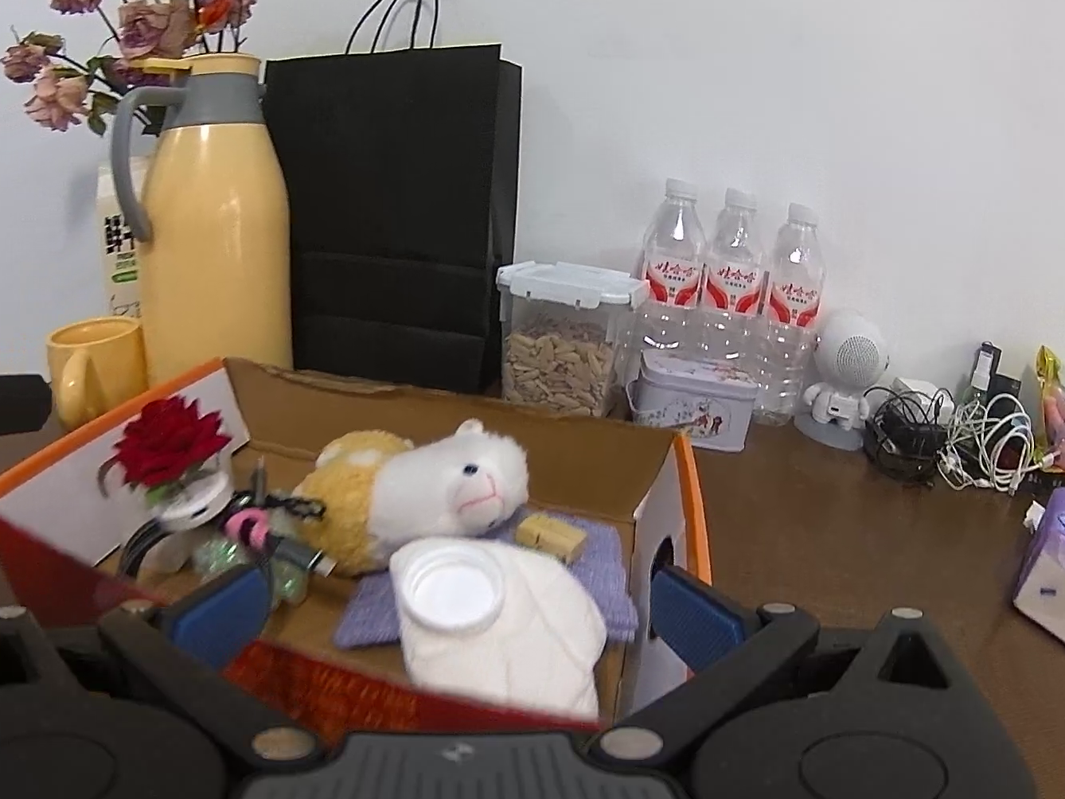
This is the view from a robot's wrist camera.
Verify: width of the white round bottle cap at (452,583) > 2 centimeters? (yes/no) yes
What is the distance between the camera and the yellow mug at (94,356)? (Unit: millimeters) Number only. 424
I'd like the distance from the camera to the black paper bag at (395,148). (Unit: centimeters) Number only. 48.2
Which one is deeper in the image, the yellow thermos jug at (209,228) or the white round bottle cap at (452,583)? yellow thermos jug
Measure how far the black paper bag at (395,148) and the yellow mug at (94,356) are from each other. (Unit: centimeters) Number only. 31.7
